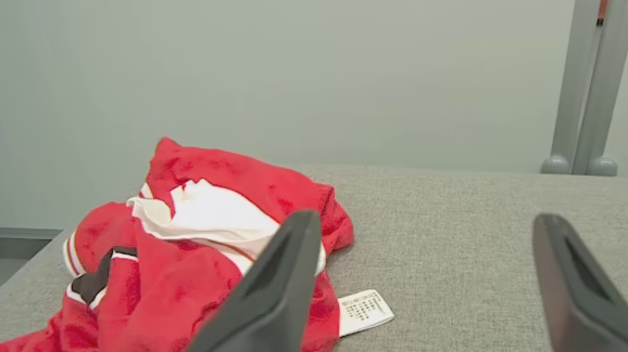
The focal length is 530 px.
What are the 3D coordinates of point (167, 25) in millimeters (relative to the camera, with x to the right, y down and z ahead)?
(-187, -198, 745)

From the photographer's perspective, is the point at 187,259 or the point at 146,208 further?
the point at 146,208

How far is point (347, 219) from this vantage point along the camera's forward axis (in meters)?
0.351

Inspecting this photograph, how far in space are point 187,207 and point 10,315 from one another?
0.121 metres

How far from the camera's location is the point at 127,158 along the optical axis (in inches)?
33.73

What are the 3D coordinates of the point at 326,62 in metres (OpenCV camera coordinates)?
(0.021, -0.152, 0.721)

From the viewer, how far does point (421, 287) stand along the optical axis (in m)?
0.296

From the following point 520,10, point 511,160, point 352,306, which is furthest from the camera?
point 511,160

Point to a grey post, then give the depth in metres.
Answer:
[607, 12], 0.616 metres

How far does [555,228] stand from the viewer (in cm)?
9.3

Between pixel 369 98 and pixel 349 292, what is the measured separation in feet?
1.540

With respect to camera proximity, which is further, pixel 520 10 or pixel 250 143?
pixel 250 143

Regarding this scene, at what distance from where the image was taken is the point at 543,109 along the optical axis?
0.685 m

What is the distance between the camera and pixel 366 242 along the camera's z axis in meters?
0.342

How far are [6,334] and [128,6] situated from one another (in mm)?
524

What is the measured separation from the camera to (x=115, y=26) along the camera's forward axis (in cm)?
76.0

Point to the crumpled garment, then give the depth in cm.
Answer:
(144, 317), 21.0 cm

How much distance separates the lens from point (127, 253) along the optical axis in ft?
0.878

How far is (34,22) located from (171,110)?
0.675 feet
